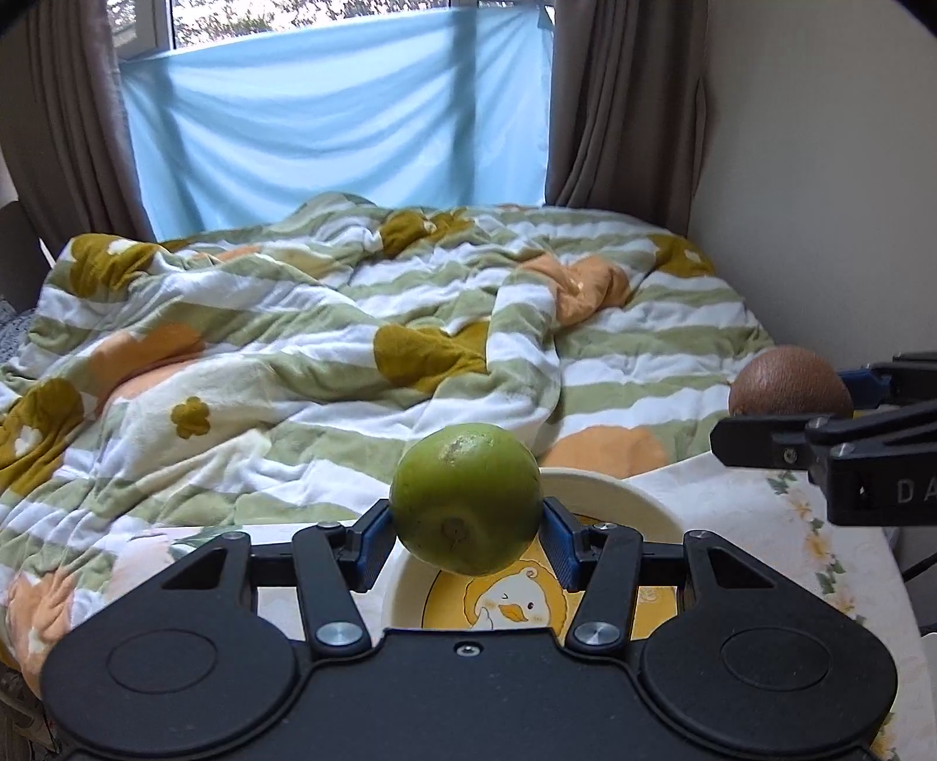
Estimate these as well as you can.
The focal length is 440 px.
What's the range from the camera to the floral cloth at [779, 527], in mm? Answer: 270
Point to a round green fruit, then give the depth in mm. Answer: [466, 498], 114 mm
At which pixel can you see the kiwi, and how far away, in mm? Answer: [791, 381], 120 mm
